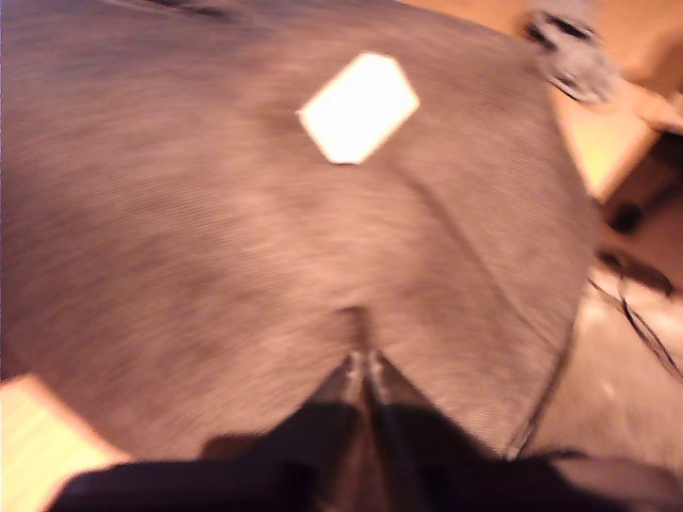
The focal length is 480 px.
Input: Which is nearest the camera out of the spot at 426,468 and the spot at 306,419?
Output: the spot at 426,468
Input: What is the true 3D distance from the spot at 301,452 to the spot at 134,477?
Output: 1.2 in
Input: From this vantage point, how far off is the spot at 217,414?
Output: 5.7 in
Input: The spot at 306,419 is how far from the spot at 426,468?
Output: 1.1 in
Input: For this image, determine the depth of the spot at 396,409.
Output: 3.8 in
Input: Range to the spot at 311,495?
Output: 2.7 in
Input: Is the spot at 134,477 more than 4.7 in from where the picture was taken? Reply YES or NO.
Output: NO
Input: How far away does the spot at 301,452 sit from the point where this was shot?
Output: 3.2 in
